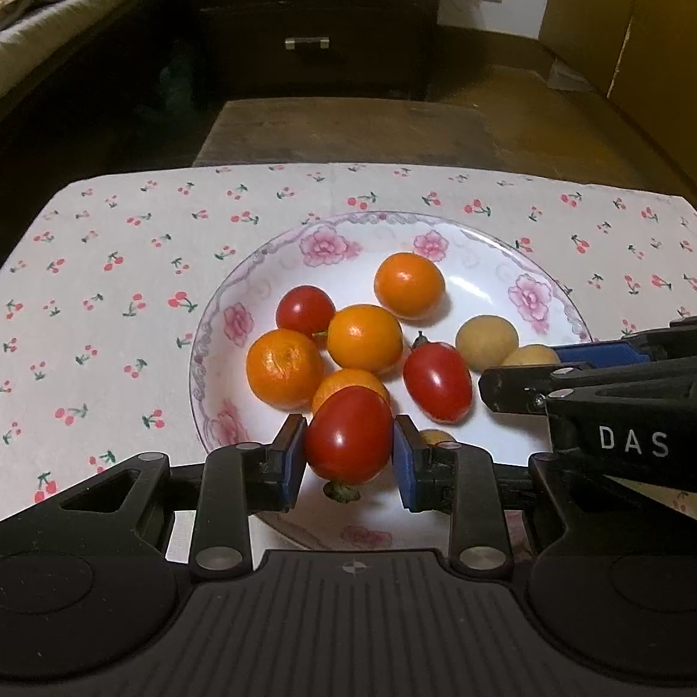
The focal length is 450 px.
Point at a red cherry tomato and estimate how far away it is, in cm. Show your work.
Position in the image: (349, 428)
Edges: (343, 483), (356, 386)
Apparent size = √((356 - 343)² + (483 - 386)²) = 98 px
Actual size ≈ 3.3 cm
Distance from the camera = focal length × actual size / apparent size = 450 × 3.3 / 98 = 15.2 cm
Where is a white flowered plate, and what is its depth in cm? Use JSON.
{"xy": [236, 303], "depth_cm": 21.1}
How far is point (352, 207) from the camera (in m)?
0.298
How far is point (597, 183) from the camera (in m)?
0.832
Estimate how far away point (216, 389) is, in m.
0.183
